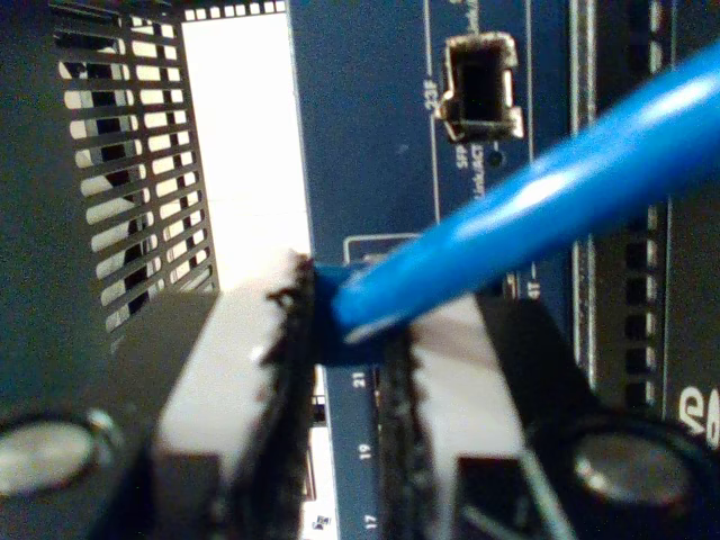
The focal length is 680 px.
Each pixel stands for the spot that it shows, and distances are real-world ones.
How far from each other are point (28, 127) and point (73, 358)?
111 millimetres

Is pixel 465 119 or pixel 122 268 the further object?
pixel 122 268

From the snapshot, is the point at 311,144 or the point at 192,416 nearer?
the point at 192,416

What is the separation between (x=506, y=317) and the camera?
8.7 cm

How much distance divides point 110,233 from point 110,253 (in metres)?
0.012

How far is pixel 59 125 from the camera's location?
0.338 m

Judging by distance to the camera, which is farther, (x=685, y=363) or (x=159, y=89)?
(x=159, y=89)

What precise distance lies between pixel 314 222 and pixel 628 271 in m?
0.053

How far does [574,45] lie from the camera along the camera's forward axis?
110mm

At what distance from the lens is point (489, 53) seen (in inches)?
4.43

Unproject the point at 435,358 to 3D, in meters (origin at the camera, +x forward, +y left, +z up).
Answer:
(0.077, -0.008, -0.010)

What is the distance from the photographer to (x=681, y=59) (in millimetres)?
101

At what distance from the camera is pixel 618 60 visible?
101 millimetres

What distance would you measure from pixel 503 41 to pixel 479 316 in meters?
0.050

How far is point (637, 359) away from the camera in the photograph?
11.4 centimetres

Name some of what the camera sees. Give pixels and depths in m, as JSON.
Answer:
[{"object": "open socket", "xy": [480, 88], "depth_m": 0.114}]

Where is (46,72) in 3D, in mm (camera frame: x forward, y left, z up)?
(332, 155, 94)

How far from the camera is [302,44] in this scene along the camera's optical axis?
0.374ft
